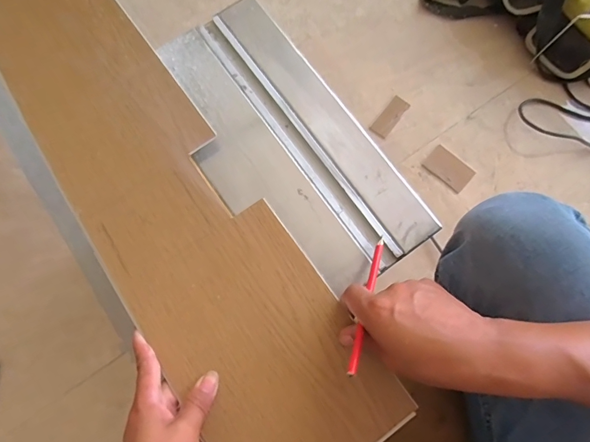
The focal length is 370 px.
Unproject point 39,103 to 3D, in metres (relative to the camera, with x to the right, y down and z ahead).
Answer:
(-0.317, -0.145, 0.460)

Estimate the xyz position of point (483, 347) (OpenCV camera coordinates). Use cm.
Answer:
(13.9, 9.3, 27.6)

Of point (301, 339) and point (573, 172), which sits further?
point (573, 172)

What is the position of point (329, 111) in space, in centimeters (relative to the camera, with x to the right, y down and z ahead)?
(4.3, -13.6, 45.7)

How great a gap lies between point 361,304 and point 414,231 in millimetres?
142

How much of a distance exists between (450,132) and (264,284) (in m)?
0.540

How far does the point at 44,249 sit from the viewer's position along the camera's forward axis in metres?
0.685

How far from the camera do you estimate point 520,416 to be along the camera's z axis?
325 millimetres

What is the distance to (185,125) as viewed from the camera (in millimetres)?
434

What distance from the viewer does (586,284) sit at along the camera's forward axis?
0.308 m

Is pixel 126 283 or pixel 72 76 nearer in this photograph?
pixel 126 283

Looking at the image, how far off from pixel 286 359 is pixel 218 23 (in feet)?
1.373

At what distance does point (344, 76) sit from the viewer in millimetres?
777

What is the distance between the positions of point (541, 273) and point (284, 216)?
25.4 cm

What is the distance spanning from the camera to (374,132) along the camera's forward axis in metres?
0.741

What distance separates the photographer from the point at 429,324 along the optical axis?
0.293m

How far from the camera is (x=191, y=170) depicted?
41.8cm

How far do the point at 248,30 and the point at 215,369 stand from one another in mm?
405

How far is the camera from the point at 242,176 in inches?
17.52

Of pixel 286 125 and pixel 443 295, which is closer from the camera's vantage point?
pixel 443 295

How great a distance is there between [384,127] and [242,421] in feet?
1.927

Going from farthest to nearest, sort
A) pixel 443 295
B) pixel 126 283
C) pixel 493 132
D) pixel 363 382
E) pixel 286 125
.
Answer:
pixel 493 132 > pixel 286 125 > pixel 126 283 > pixel 363 382 > pixel 443 295

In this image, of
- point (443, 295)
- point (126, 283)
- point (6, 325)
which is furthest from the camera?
point (6, 325)
